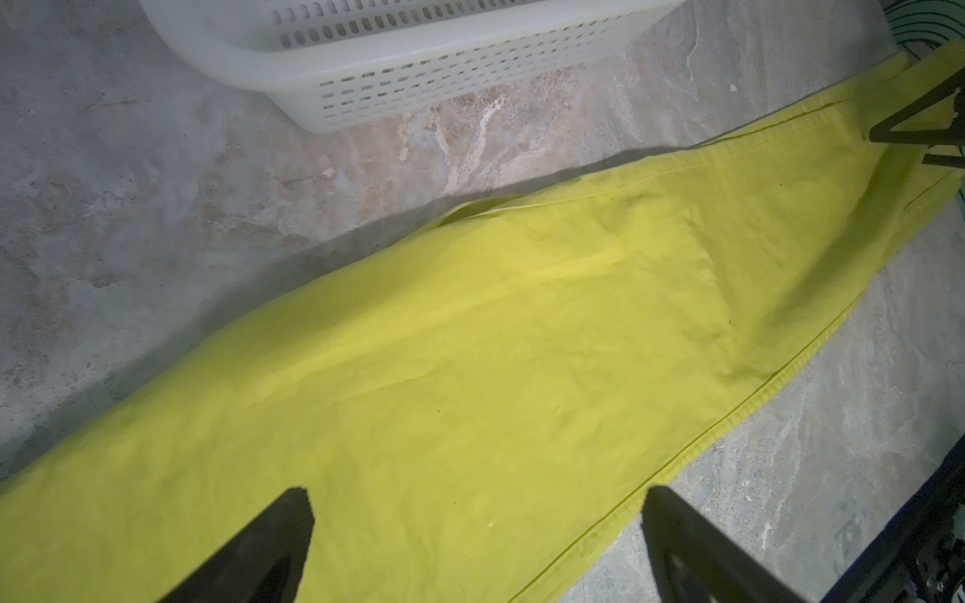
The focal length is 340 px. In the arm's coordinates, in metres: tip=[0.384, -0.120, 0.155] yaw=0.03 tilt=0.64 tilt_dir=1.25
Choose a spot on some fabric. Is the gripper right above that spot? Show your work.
Fabric: pixel (477, 388)
Spot straight below the gripper: (425, 411)
Gap right in the picture ≈ 0.036 m
Gap up in the picture ≈ 0.014 m
Picture right, in the arm's axes = (cos(yaw), sin(yaw)) = (cos(0.03), sin(0.03)) = (1.000, 0.030)
Picture up, in the arm's axes = (-sin(yaw), cos(yaw)) = (-0.030, 1.000)
Move = gap right × picture right + gap up × picture up = 0.036 × (1.000, 0.030) + 0.014 × (-0.030, 1.000) = (0.036, 0.015) m
Goal = tip + move = (0.384, -0.120) + (0.036, 0.015) = (0.420, -0.105) m
Length of the move = √(0.036² + 0.015²) = 0.039 m
Lined up (within 0.02 m)? 0.039 ≥ 0.02, so no
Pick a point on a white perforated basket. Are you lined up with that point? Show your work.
White perforated basket: pixel (350, 61)
Spot straight below the gripper: (425, 411)
Gap right in the picture ≈ -0.044 m
Gap up in the picture ≈ 0.152 m
Picture right, in the arm's axes = (cos(yaw), sin(yaw)) = (cos(0.03), sin(0.03)) = (1.000, 0.030)
Picture up, in the arm's axes = (-sin(yaw), cos(yaw)) = (-0.030, 1.000)
Move = gap right × picture right + gap up × picture up = -0.044 × (1.000, 0.030) + 0.152 × (-0.030, 1.000) = (-0.049, 0.151) m
Goal = tip + move = (0.384, -0.120) + (-0.049, 0.151) = (0.335, 0.031) m
Length of the move = √((-0.049)² + 0.151²) = 0.159 m
Lined up (within 0.02 m)? 0.159 ≥ 0.02, so no
